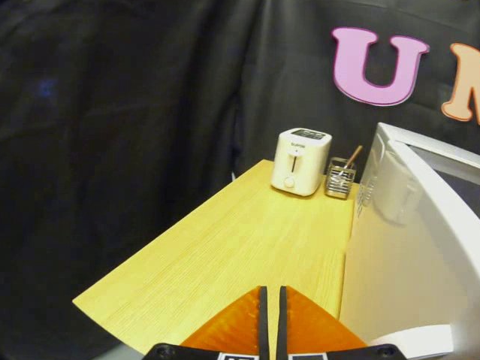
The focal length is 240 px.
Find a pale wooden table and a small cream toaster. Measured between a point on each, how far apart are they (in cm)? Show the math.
Pale wooden table: at (238, 250), depth ≈ 39.6 cm
Small cream toaster: at (303, 161), depth ≈ 59.4 cm
Gap in the image plane ≈ 23.6 cm
Depth gap = 59.4 − 39.6 = 19.8 cm
Straight-line distance = √(gap in the image plane² + depth gap²) = √(23.6² + 19.8²) = 30.8 cm
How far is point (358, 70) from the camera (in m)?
0.66
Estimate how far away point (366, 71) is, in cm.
65.0
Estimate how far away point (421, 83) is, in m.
0.57
